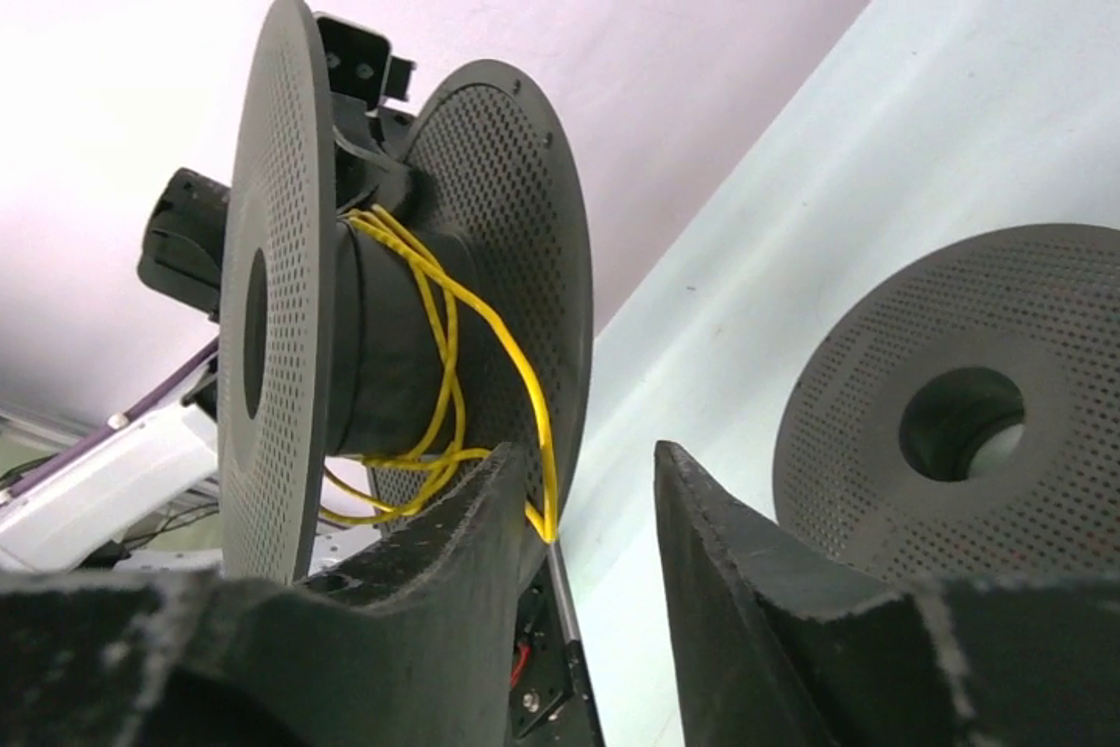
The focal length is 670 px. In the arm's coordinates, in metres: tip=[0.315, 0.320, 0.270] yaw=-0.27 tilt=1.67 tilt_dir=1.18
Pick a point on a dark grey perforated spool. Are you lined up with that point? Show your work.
Dark grey perforated spool: pixel (1069, 307)
Where the gripper would land if it went straight down: (1082, 738)
Error right in the image ≈ 0.093 m
Error up in the image ≈ 0.123 m
Image right, in the arm's axes = (cos(yaw), sin(yaw)) = (cos(-0.27), sin(-0.27)) = (0.964, -0.267)
Image up, in the arm's axes = (-sin(yaw), cos(yaw)) = (0.267, 0.964)
Move = error right × image right + error up × image up = 0.093 × (0.964, -0.267) + 0.123 × (0.267, 0.964) = (0.122, 0.094) m
New position = tip + move = (0.315, 0.320) + (0.122, 0.094) = (0.437, 0.414) m
Distance to move = √(0.122² + 0.094²) = 0.154 m
Lined up (within 0.02 m)? 0.154 ≥ 0.02, so no
